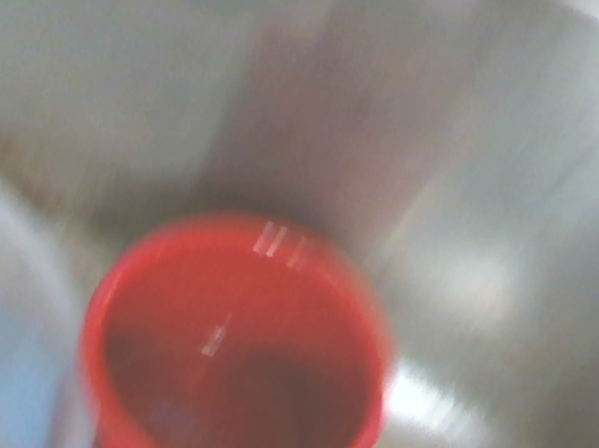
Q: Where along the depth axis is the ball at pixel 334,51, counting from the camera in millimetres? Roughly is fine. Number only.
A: can't see any ball
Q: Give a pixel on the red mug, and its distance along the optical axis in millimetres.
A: 234,381, 396 millimeters
